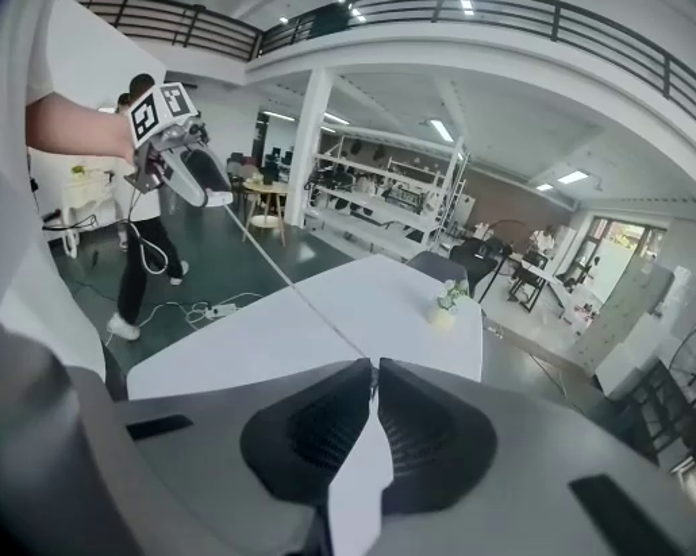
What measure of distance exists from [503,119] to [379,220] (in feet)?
9.178

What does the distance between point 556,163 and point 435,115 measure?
105.27 inches

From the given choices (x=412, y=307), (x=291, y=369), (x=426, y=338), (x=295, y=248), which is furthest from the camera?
(x=295, y=248)

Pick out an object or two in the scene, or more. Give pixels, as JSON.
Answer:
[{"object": "thin pale tape", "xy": [297, 292]}]

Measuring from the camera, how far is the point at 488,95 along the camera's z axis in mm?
1690

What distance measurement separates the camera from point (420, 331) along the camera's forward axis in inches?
26.66

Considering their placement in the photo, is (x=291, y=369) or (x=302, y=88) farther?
(x=302, y=88)

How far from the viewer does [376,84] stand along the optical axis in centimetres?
266.5

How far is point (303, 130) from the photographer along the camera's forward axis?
99.25 inches

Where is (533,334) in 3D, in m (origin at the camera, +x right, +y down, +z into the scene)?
(2.926, 0.994, 2.440)

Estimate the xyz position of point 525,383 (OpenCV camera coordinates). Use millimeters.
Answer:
(1587, 1044, 1360)

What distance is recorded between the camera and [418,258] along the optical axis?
45.03 inches

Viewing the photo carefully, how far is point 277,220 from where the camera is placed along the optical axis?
261.3 centimetres

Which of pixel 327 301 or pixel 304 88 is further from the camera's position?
pixel 304 88

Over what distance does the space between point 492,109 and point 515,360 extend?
354.5cm

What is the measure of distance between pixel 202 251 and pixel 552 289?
26.135 ft

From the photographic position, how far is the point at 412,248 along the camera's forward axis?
2.569 m

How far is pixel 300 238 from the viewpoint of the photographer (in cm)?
298.8
